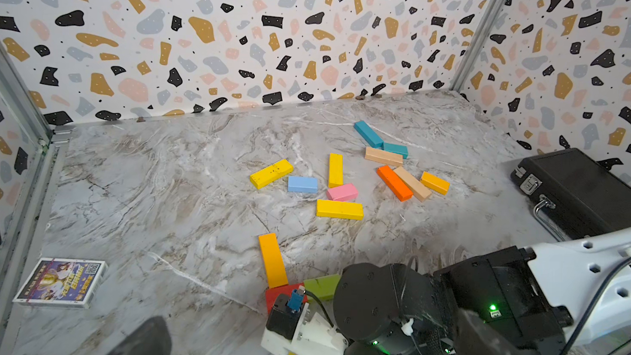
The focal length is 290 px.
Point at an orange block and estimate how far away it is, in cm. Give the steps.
Position in the image: (386, 173)
Edge pixels: (381, 166), (408, 199)
Size in the image = √((408 − 381)² + (199 − 166)²) = 43 px
Physical size ≈ 8.8 cm
Depth = focal length × physical size ÷ size in the image = 290 × 8.8 ÷ 43 = 59.3 cm
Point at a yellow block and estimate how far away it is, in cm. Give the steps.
Position in the image: (280, 170)
Edge pixels: (252, 183), (290, 163)
Size in the image = √((290 − 252)² + (183 − 163)²) = 43 px
Physical size ≈ 9.0 cm
Depth = focal length × physical size ÷ size in the image = 290 × 9.0 ÷ 43 = 60.7 cm
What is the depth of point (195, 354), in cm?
38.0
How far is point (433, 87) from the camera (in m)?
1.017
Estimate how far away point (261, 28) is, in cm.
67.3
